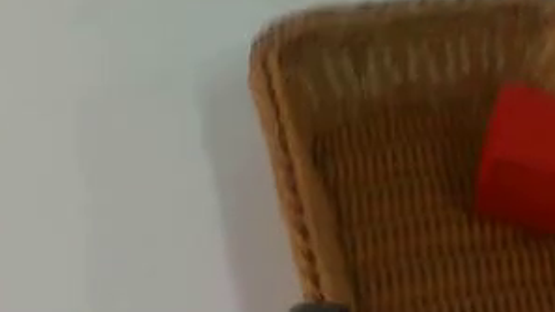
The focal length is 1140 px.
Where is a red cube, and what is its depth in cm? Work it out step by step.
Position in the image: (539, 152)
Opposite edges: (518, 224), (554, 96)
Span in the image = sqrt((554 - 518)**2 + (224 - 96)**2) = 133 px
Real span ~ 6.6 cm
Depth = focal length * real span / span in the image = 1140 * 6.6 / 133 = 56.6 cm
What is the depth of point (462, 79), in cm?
63.8
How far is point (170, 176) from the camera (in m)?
0.596
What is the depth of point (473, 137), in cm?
61.4
